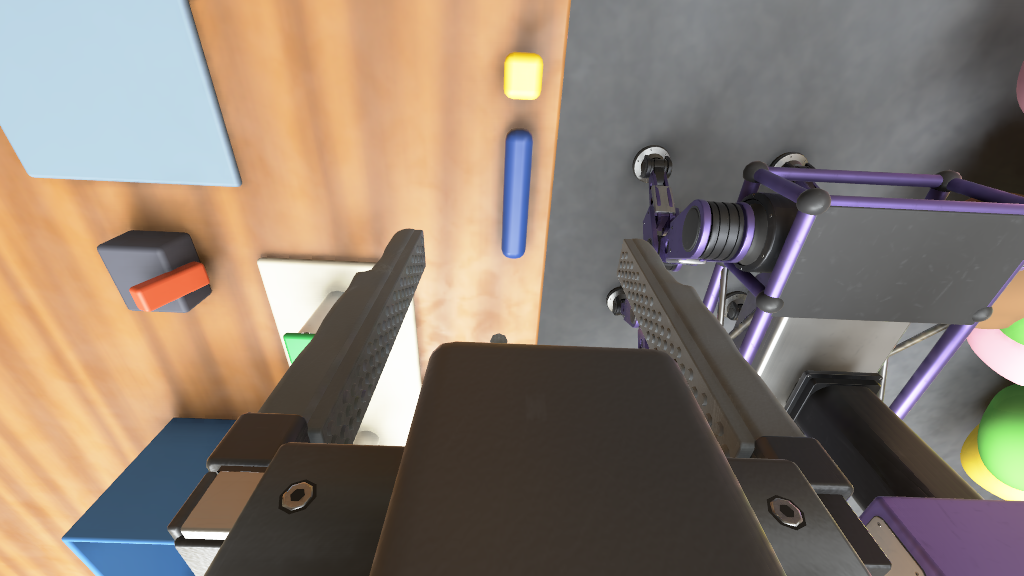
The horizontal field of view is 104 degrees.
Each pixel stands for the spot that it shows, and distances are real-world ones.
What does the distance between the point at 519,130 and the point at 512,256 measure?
0.095 meters

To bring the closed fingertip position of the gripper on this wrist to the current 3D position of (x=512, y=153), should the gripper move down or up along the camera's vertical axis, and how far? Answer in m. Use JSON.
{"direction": "up", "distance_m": 0.079}

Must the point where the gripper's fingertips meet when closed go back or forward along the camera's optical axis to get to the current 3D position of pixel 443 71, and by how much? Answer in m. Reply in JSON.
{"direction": "forward", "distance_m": 0.104}

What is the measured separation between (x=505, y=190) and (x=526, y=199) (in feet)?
0.056

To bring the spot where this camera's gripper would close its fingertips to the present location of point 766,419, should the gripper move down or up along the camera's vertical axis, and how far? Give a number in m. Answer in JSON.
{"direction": "down", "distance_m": 0.042}

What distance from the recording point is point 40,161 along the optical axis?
11.78 inches

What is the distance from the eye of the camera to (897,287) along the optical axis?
0.556 metres

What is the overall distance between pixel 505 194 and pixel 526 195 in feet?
0.051

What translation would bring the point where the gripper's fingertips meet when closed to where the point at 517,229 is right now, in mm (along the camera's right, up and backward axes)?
(0, 30, -143)

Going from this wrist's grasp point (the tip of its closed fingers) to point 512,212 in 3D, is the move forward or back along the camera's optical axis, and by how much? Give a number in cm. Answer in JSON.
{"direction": "forward", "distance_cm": 13.6}

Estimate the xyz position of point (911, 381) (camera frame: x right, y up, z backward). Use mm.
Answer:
(656, -154, -662)

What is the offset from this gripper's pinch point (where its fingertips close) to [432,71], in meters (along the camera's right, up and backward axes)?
(-0.058, 0.132, -0.105)

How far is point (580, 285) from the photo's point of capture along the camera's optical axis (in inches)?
48.19

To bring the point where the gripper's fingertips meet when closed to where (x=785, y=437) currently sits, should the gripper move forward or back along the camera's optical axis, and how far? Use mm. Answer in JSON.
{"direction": "back", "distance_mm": 90}

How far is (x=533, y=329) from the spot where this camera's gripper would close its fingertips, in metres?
0.221

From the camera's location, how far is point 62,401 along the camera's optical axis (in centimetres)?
43.6

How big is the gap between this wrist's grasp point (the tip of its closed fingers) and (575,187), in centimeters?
95.2

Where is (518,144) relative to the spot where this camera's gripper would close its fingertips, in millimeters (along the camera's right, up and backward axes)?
(0, 84, -111)

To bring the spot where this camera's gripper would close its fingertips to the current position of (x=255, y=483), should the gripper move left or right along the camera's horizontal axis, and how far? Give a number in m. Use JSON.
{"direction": "left", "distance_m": 0.046}

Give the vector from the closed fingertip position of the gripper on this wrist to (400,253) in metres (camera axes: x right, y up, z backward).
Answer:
(-0.044, -0.003, 0.025)
